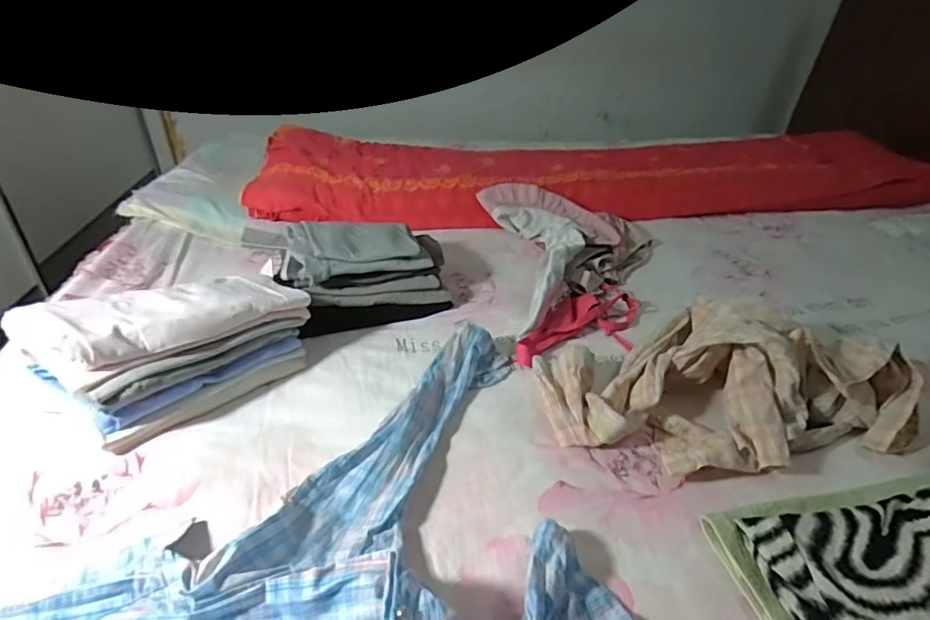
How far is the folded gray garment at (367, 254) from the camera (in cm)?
83.7
